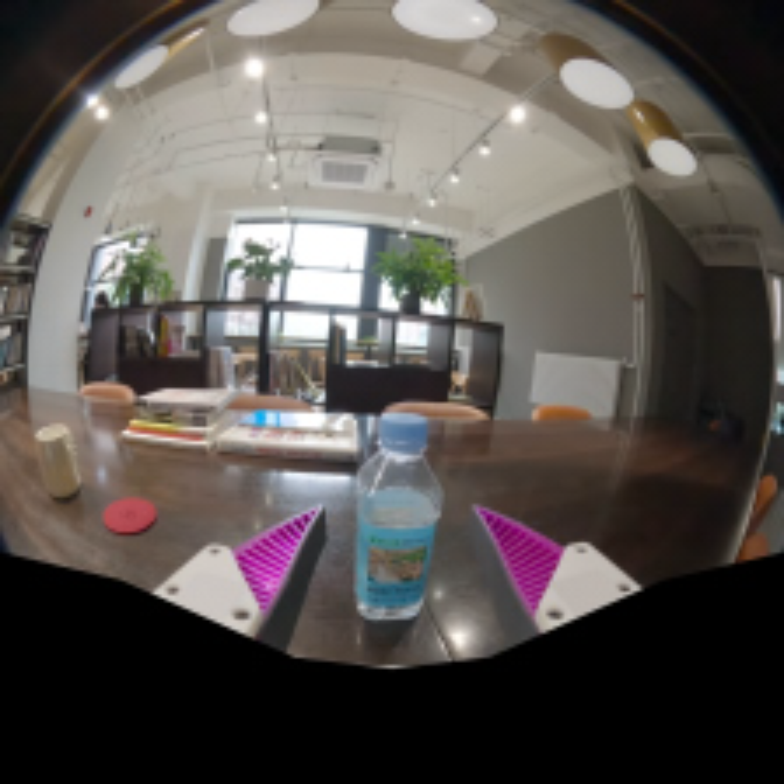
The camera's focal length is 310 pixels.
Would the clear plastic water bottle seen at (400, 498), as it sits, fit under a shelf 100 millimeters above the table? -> No.
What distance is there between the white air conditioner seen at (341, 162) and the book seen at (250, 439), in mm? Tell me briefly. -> Estimated: 3587 millimeters.
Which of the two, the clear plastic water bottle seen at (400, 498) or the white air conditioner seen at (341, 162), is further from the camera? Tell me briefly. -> The white air conditioner is deeper.
